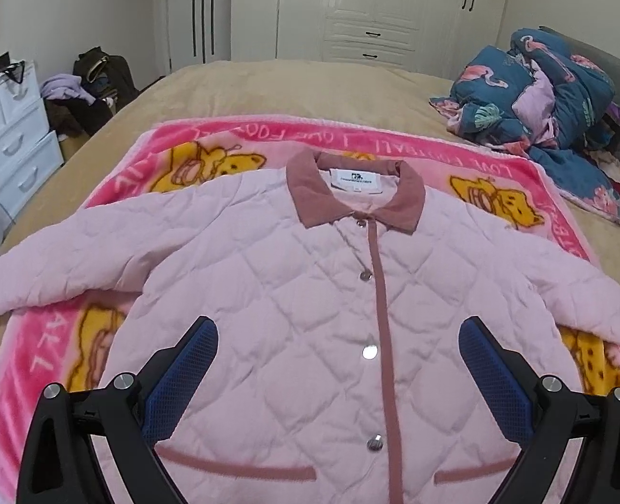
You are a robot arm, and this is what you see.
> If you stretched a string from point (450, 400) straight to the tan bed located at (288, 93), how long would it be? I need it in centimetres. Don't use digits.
One hundred centimetres.
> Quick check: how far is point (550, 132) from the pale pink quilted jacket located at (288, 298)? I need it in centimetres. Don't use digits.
One hundred one centimetres.
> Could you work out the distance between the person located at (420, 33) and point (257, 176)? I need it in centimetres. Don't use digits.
Person not found.
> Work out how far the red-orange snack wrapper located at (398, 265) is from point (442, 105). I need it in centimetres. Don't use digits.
Not in the image.
